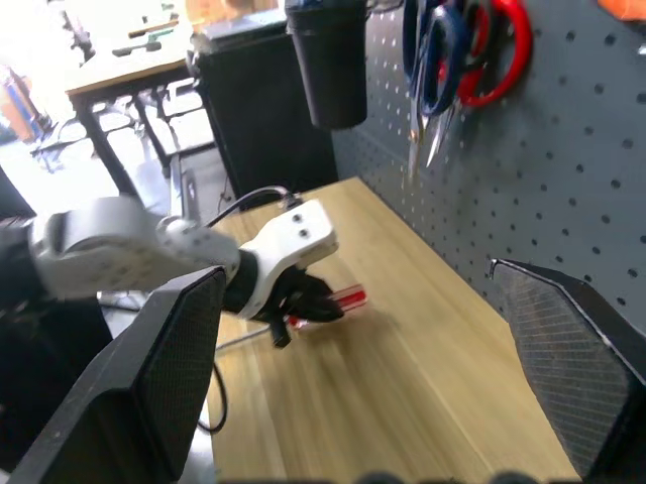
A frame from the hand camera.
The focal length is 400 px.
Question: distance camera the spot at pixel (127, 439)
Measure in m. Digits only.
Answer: 0.065

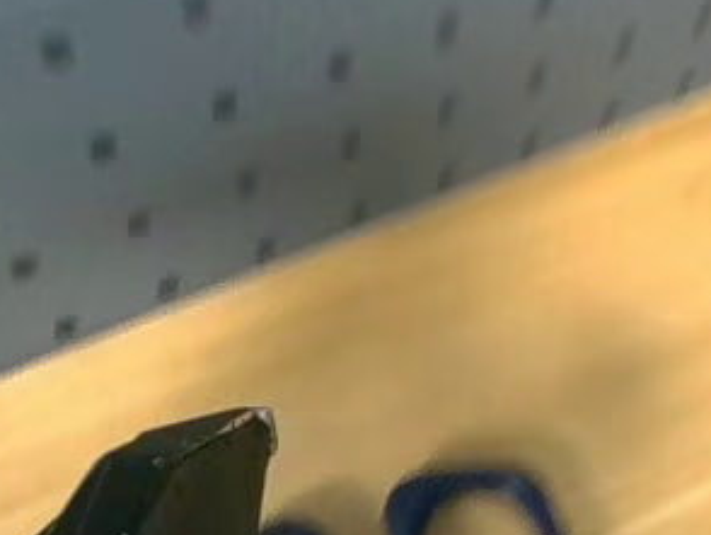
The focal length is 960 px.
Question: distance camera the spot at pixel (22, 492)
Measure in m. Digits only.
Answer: 0.228

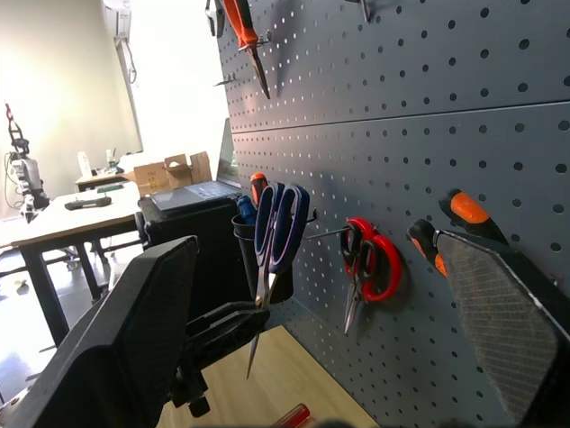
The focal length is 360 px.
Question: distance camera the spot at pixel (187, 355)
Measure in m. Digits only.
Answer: 0.284

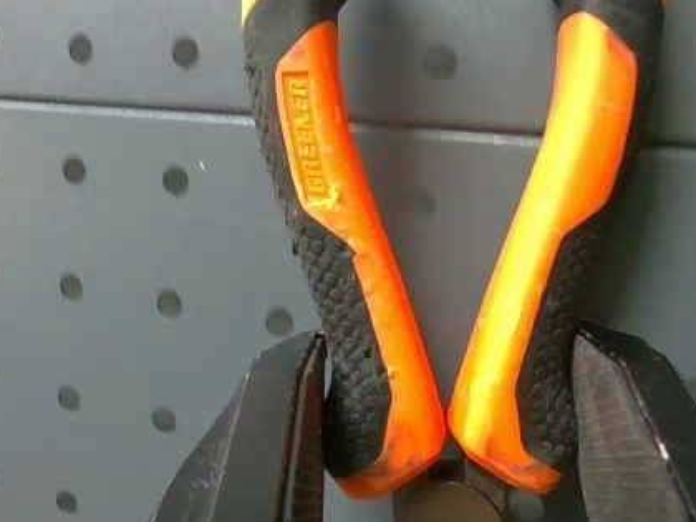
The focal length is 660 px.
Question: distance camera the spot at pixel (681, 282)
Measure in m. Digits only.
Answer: 0.093

